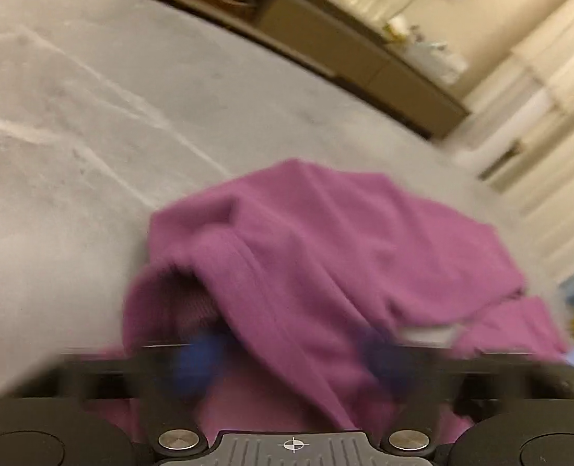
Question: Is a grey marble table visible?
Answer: Yes.

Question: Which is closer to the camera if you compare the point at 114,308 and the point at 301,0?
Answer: The point at 114,308.

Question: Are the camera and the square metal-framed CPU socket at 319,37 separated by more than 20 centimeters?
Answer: Not in the image.

